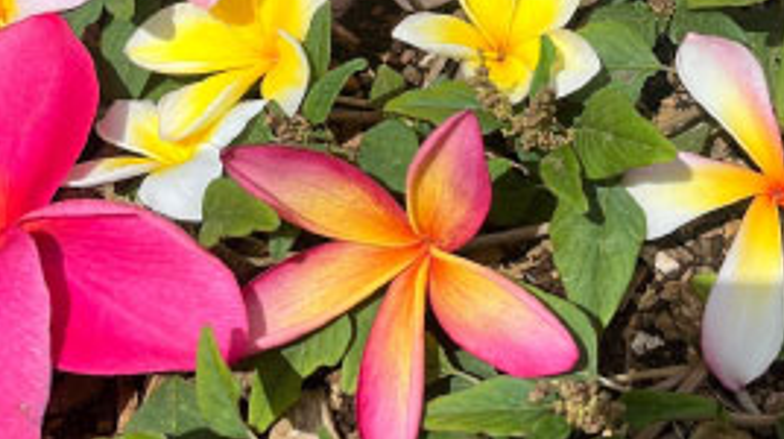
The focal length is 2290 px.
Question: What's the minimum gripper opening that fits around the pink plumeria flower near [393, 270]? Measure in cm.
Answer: Somewhere near 7.0 cm.

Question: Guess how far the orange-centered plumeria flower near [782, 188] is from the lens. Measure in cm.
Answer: Depth: 51.3 cm.

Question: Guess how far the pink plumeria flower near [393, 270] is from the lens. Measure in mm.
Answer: I'd estimate 496 mm.

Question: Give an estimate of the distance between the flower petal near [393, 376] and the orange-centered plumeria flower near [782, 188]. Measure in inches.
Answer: Just about 3.9 in.

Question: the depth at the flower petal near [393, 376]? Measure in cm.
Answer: I'd say 47.9 cm.

